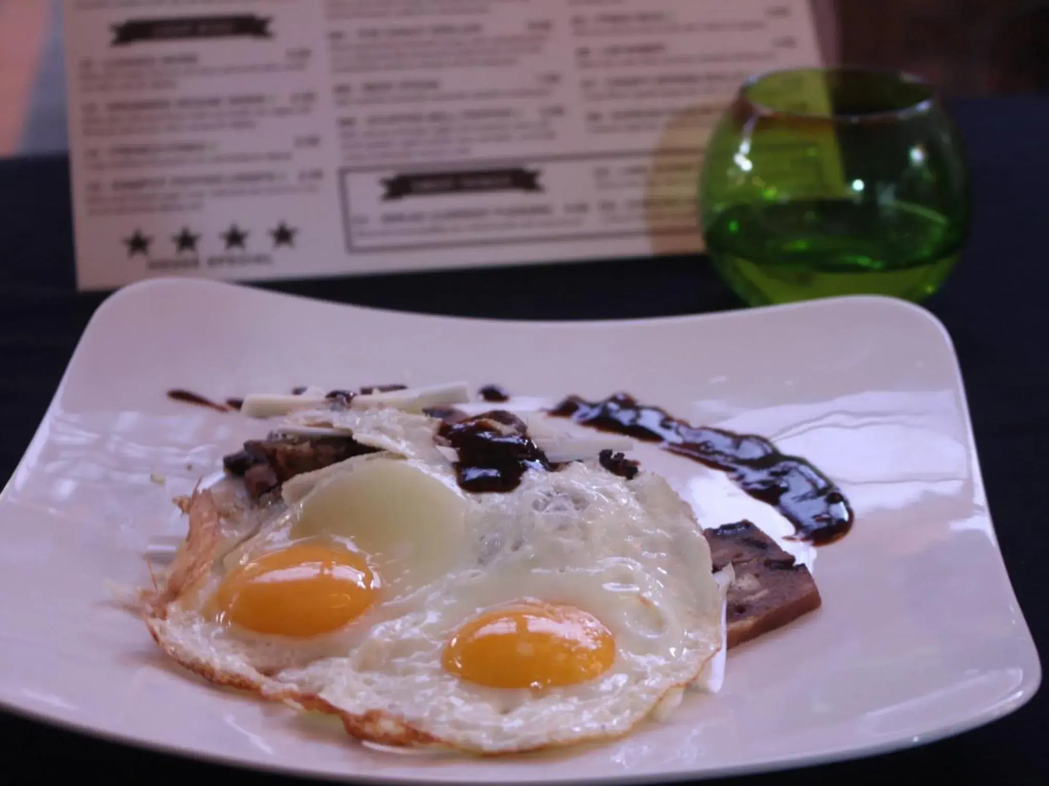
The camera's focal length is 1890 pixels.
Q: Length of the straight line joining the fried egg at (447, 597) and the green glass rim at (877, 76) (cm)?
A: about 27.8 cm
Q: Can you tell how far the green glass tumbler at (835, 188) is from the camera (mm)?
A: about 602 mm
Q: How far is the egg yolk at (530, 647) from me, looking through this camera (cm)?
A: about 42.9 cm
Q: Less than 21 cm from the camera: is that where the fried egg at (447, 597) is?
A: no
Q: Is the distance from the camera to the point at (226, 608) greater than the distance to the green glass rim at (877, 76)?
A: no
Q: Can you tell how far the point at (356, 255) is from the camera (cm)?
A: about 66.2 cm
